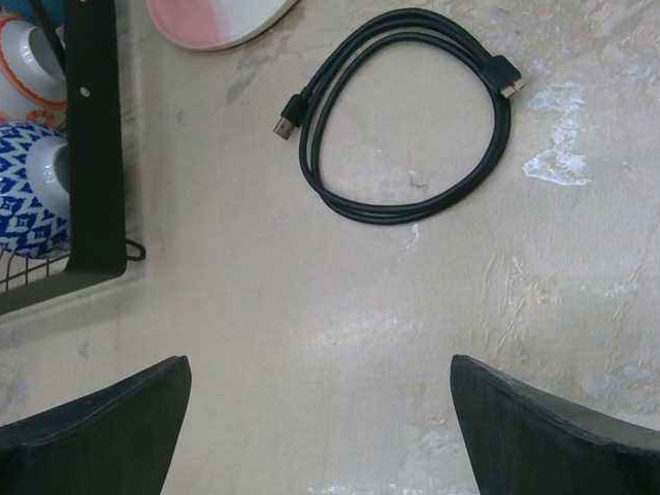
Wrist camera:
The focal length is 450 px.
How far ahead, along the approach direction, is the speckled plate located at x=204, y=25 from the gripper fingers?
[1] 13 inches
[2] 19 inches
[1]
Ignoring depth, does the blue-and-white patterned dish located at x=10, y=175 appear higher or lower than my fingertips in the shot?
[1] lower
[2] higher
[2]
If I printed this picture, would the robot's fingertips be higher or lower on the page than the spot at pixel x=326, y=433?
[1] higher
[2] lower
[1]
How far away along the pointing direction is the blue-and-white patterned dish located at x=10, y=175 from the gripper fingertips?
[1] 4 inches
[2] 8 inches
[2]
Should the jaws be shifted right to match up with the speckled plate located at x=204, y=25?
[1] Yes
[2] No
[2]
